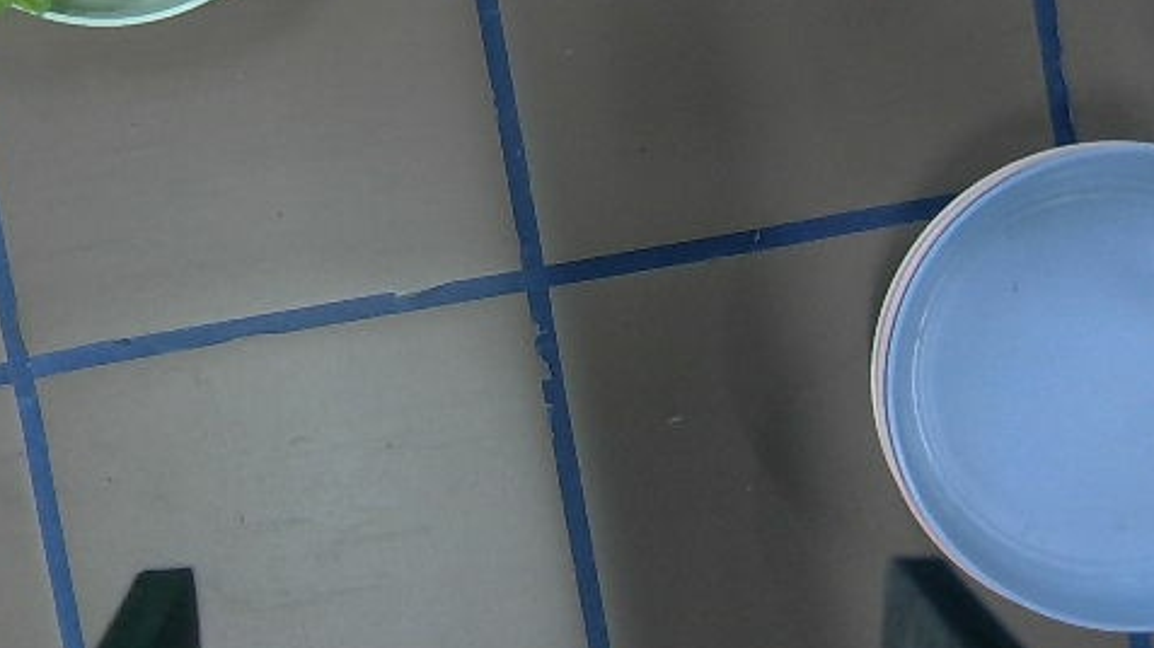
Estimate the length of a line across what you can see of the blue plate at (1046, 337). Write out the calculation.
Real size ~ 19.7 cm
Edge pixels: (1043, 153), (1043, 612)
Size in pixels = 612 - 153 = 459 px
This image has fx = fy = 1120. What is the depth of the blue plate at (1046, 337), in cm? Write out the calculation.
Distance = focal length * real size / size in pixels = 1120 * 19.7 / 459 = 48.1 cm
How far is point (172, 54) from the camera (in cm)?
51.7
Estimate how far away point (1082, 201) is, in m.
0.49
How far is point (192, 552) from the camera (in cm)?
52.3
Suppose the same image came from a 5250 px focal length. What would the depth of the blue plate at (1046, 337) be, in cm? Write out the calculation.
Distance = focal length * real size / size in pixels = 5250 * 19.7 / 459 = 225.3 cm
